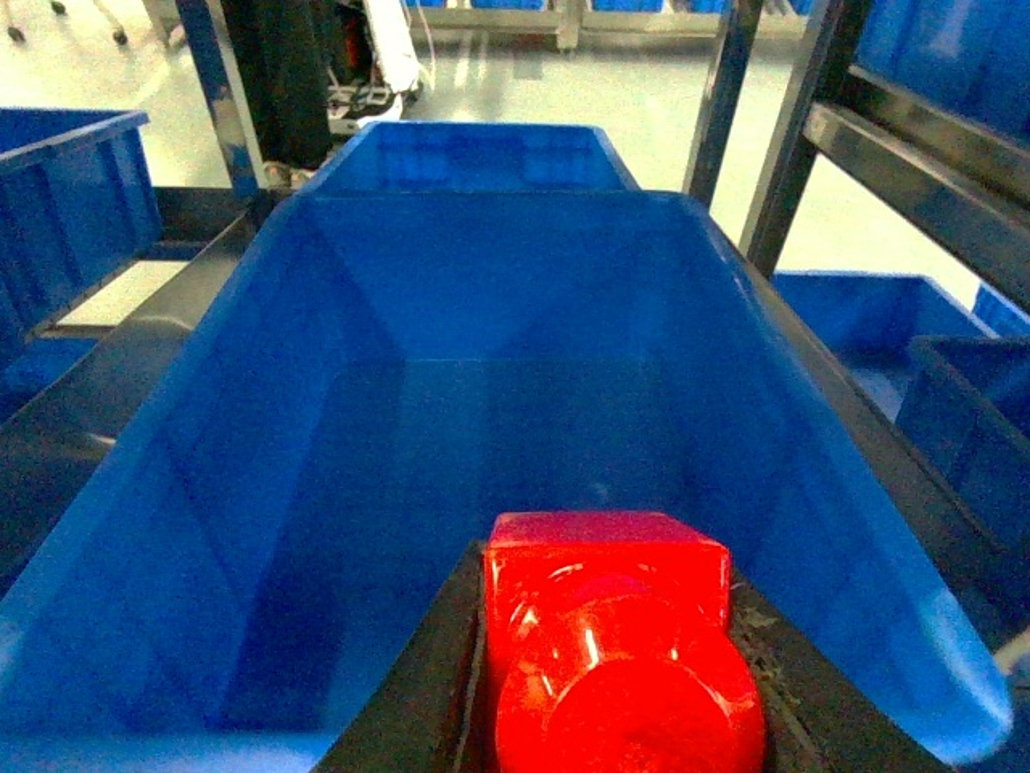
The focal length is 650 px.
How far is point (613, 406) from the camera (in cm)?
56.5
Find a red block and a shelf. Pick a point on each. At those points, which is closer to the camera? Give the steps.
Red block: pixel (620, 646), depth ~ 6.6 cm
Shelf: pixel (728, 97), depth ~ 85.5 cm
Depths: 6.6 < 85.5
Closer: red block
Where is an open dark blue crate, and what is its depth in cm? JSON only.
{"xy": [469, 371], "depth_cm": 59.9}
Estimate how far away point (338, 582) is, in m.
0.416
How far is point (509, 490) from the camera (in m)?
0.495
